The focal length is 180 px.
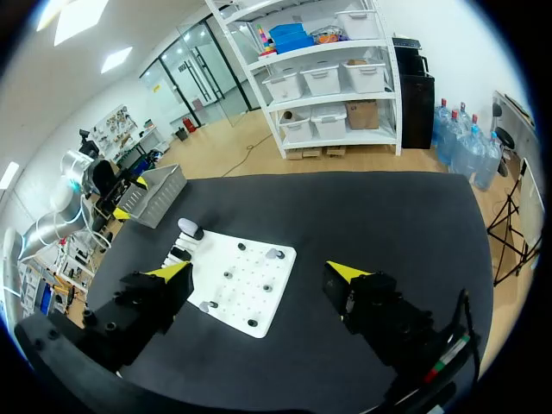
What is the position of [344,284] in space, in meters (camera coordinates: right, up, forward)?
(0.038, -0.039, 0.074)

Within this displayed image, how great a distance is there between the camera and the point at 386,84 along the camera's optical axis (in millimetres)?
1018

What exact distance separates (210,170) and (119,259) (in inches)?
77.16

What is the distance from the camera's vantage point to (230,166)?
218.1 cm

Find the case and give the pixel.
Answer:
[188, 227]

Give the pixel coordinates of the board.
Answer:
(245, 258)

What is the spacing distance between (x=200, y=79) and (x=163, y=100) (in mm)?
1311

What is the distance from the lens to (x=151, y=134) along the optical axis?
3.753 m

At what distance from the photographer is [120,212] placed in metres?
0.322

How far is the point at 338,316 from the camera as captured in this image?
0.647 feet

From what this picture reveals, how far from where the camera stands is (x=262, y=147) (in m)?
2.196

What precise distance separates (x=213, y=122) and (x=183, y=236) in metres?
4.280

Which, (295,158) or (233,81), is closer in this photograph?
(295,158)

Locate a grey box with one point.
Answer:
[155, 183]

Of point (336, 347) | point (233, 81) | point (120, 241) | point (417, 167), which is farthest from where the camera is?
point (233, 81)

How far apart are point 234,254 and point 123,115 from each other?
185.36 inches

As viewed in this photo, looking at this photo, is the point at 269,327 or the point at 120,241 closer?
the point at 269,327

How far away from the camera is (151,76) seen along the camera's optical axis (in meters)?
3.071

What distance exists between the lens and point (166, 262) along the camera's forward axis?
37.8cm

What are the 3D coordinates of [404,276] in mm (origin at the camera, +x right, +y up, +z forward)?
(202, -110, 190)
